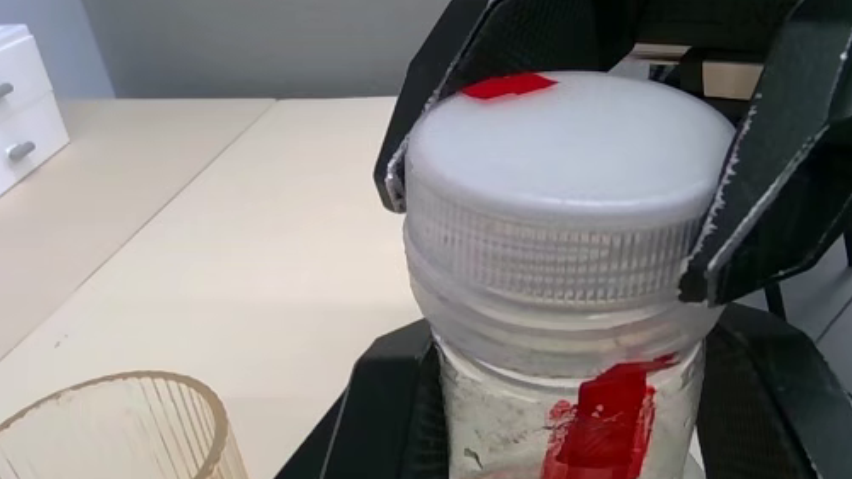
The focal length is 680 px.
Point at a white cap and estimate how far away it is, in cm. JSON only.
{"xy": [562, 189], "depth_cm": 6.1}
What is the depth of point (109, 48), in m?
0.835
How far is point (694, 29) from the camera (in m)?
0.123
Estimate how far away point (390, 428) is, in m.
0.065
